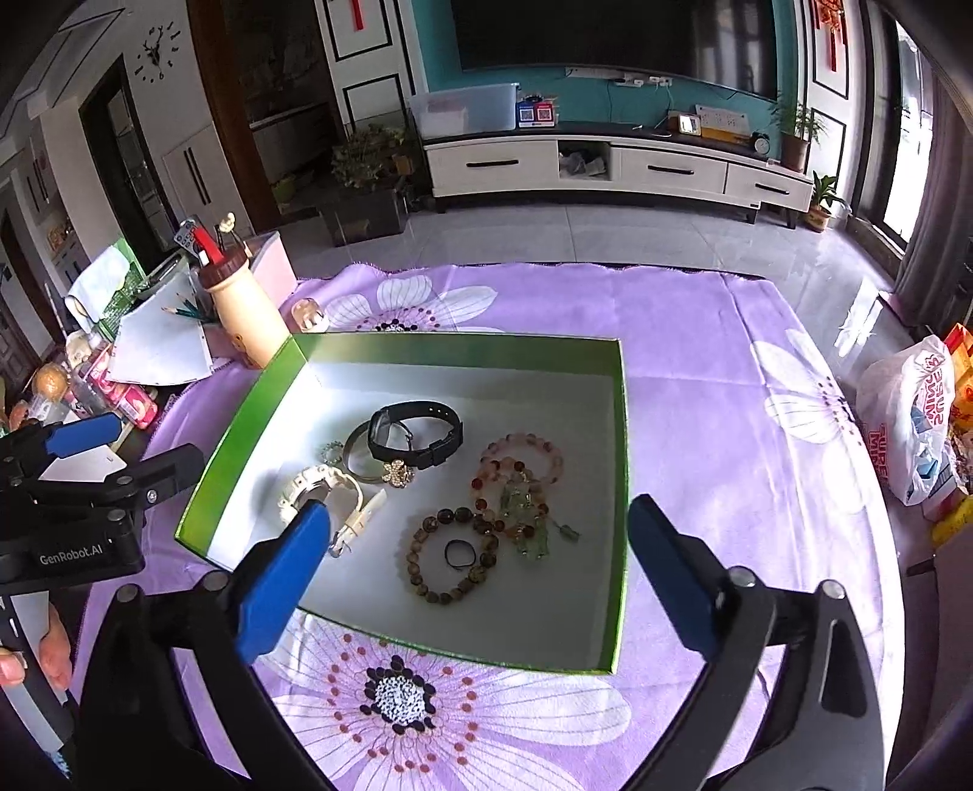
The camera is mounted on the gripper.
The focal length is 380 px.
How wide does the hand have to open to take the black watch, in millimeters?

approximately 70 mm

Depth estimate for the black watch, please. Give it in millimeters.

approximately 261 mm

